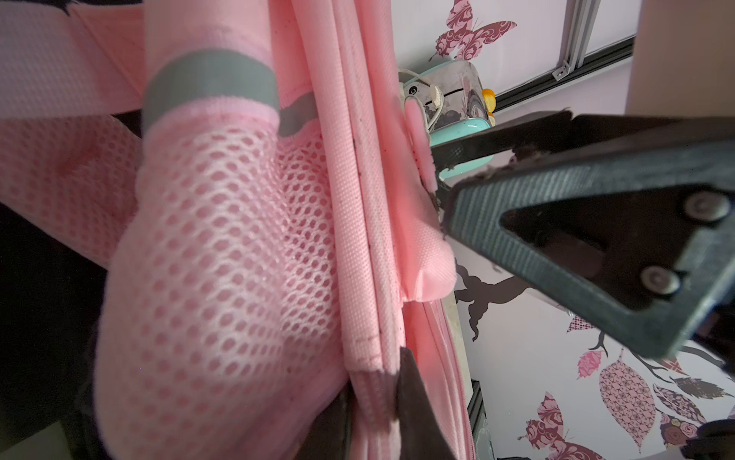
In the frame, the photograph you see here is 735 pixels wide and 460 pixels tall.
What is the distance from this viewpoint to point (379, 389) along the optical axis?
0.068 m

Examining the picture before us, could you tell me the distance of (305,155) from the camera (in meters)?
0.076

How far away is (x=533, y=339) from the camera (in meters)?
0.639

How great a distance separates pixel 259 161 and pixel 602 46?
87.4cm

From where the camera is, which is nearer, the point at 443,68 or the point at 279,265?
the point at 279,265

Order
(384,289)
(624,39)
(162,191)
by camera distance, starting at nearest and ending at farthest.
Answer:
(162,191) → (384,289) → (624,39)

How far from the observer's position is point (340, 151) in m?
0.071

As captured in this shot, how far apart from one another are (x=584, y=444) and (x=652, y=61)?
2.627ft

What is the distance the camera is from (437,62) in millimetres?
604

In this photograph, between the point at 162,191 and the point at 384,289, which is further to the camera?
the point at 384,289

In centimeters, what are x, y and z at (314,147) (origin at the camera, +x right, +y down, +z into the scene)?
(-1.6, -2.1, 7.7)

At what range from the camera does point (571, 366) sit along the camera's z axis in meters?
0.598

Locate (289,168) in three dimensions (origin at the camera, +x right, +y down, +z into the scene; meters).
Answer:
(-0.023, -0.015, 0.075)

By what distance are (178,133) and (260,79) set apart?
2.2cm

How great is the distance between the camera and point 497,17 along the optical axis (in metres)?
0.519

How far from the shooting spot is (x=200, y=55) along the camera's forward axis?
55mm

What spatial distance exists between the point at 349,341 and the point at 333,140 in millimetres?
51
